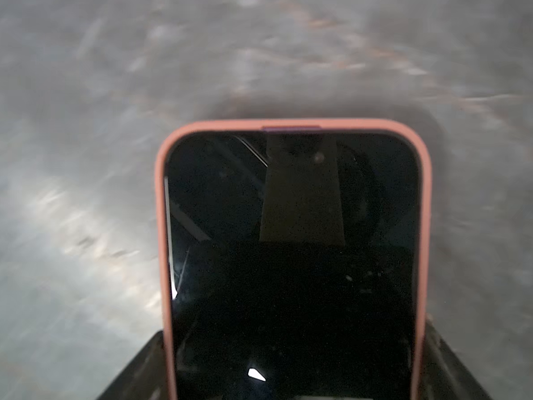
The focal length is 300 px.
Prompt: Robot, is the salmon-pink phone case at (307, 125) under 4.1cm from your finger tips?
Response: no

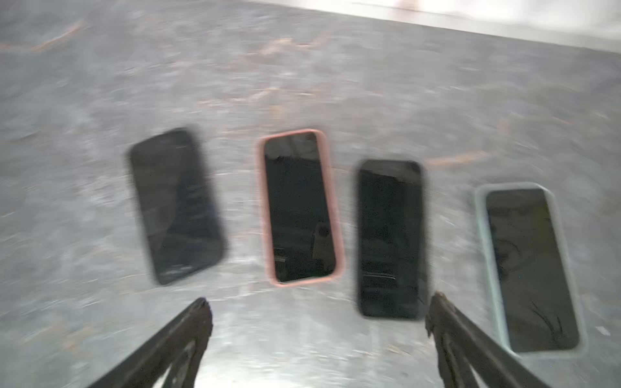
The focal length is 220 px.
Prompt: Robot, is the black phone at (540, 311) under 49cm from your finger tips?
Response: yes

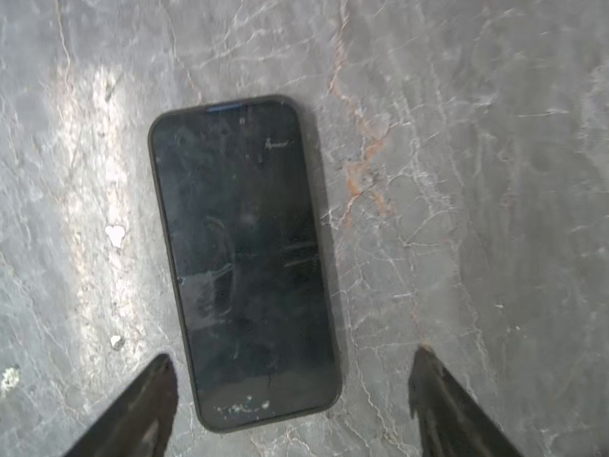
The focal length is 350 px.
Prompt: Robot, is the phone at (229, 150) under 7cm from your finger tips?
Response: no

